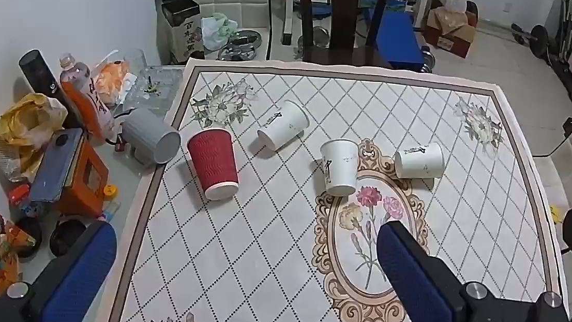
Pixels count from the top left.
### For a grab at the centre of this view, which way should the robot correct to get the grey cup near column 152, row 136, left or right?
Left

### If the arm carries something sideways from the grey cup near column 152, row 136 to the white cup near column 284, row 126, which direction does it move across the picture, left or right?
Right

